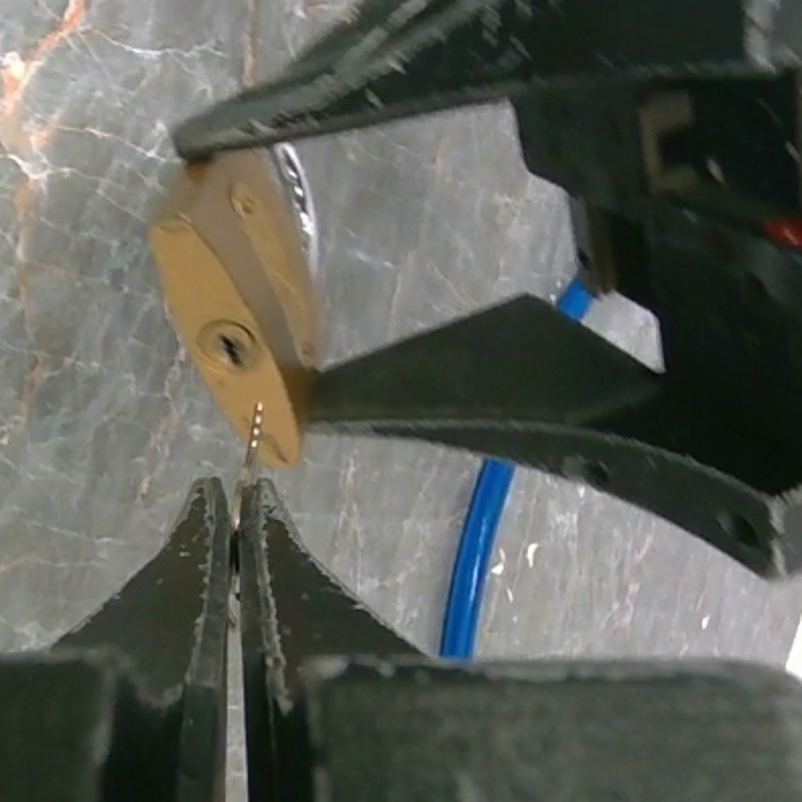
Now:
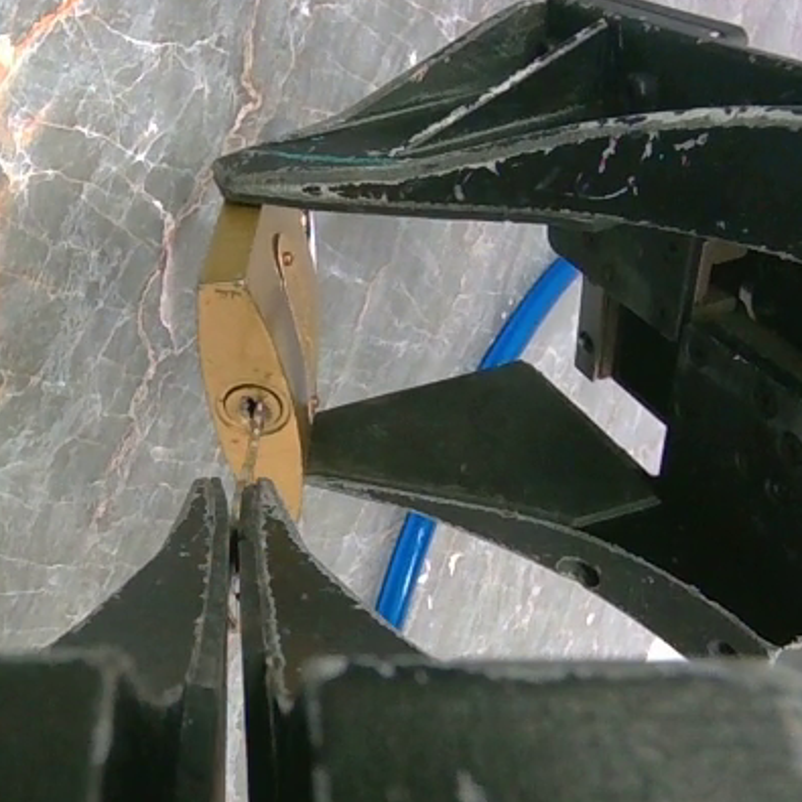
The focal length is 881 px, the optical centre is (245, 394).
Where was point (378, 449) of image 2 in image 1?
[378, 389]
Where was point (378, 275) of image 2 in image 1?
[408, 258]
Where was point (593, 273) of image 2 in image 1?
[567, 182]
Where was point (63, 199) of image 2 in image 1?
[81, 194]
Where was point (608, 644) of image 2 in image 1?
[732, 652]
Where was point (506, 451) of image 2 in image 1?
[504, 372]
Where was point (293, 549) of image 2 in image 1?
on the gripper
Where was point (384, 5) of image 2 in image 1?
hidden
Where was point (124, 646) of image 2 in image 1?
on the gripper
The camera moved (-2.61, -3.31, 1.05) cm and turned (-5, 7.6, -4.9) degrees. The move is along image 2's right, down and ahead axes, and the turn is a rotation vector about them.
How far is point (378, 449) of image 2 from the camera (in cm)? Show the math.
Match in image 1: (378, 389)
Lens distortion: small
Without the rotation = (378, 389) rotated by (5, -7.6, 4.9) degrees = (264, 319)
Disparity in y = 319 - 449 = -130 px
Pixels from centre = 319 - 394 = -75 px
Depth = (focal length * move down - pixels from centre * move ahead) / disparity = (881 * (-3.31) - (-75) * 1.05) / (-130) = (-2916.11 - (-78.75)) / (-130) = -2837.36 / (-130) = 21.8 cm
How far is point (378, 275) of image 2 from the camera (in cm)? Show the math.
Match in image 1: (408, 258)
Lens distortion: small
Without the rotation = (408, 258) rotated by (5, -7.6, 4.9) degrees = (305, 190)
Disparity in y = 190 - 275 = -85 px
Pixels from centre = 190 - 394 = -204 px
Depth = (focal length * move down - pixels from centre * move ahead) / disparity = (881 * (-3.31) - (-204) * 1.05) / (-85) = (-2916.11 - (-214.2)) / (-85) = -2701.91 / (-85) = 31.8 cm
